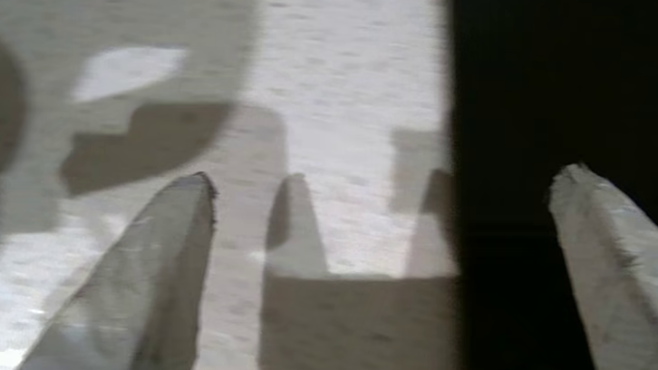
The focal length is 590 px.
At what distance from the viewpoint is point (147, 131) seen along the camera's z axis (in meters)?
0.198

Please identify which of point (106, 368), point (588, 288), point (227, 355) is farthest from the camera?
point (227, 355)

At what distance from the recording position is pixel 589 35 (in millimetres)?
199

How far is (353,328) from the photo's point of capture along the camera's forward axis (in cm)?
17.5

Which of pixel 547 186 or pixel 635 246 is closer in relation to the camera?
pixel 635 246

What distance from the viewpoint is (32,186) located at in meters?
0.192

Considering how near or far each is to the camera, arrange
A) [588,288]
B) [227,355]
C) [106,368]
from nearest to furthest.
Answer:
1. [106,368]
2. [588,288]
3. [227,355]

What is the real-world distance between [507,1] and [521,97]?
3.6cm

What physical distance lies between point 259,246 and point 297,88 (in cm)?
5.5

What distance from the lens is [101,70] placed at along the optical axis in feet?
0.676

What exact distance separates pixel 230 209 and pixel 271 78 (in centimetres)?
4.8

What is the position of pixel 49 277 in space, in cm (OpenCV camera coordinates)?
(-8.7, 2.9, 18.2)

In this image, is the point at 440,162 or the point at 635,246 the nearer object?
the point at 635,246

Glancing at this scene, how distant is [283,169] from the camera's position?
19.2cm

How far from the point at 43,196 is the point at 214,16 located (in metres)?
0.084

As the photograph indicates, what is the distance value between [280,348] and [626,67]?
14.4 cm

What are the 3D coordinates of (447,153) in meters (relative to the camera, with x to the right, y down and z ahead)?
(0.038, -0.010, 0.191)

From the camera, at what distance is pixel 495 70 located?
7.72 inches

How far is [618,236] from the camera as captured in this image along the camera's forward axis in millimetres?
81

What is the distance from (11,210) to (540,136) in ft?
0.562

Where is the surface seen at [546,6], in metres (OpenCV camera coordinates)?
(0.074, -0.060, 0.203)

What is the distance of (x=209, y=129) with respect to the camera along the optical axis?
197mm

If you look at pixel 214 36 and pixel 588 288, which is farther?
pixel 214 36
